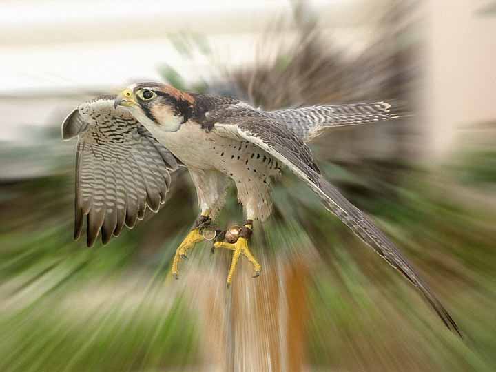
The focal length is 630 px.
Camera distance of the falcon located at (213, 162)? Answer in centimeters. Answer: That's 61.7 cm.
